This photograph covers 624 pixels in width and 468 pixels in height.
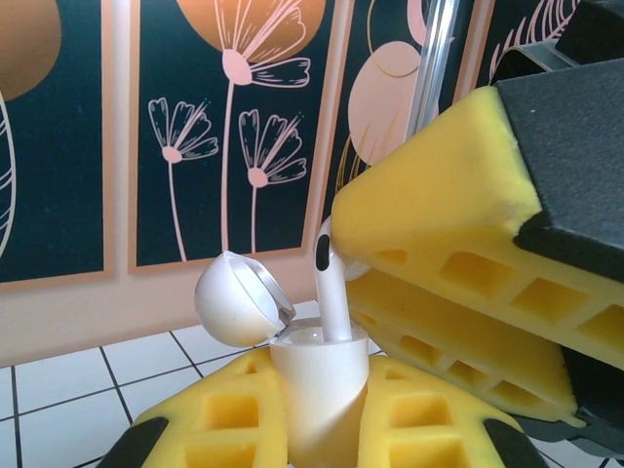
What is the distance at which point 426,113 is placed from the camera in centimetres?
83.0

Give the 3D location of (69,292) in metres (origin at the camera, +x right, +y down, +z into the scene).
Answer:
(-0.322, 0.075, 0.512)

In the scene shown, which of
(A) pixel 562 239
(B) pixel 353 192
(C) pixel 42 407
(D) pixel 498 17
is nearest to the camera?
(A) pixel 562 239

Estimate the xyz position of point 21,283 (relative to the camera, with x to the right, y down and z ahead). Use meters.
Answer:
(-0.359, 0.059, 0.475)

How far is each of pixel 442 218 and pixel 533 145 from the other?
0.019 m

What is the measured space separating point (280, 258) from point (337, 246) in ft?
2.145

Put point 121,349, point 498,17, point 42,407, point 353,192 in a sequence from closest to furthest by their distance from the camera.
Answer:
point 353,192 < point 42,407 < point 121,349 < point 498,17

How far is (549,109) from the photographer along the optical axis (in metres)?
0.067

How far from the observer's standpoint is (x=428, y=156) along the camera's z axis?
0.071 meters

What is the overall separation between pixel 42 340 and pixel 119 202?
21.0 centimetres

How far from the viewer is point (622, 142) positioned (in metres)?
0.061

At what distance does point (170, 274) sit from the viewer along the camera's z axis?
59.6cm

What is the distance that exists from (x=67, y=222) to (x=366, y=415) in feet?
1.742

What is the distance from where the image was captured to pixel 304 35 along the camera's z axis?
620 mm

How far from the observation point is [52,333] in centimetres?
51.4

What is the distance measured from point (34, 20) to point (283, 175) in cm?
38.6

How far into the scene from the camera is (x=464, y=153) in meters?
0.066

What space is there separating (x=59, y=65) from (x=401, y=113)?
0.620 meters

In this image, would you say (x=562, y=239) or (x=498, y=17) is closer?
(x=562, y=239)

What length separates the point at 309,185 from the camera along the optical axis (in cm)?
72.2

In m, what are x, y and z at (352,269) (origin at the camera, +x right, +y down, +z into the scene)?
(0.009, 0.007, 0.084)

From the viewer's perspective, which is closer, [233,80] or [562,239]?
[562,239]
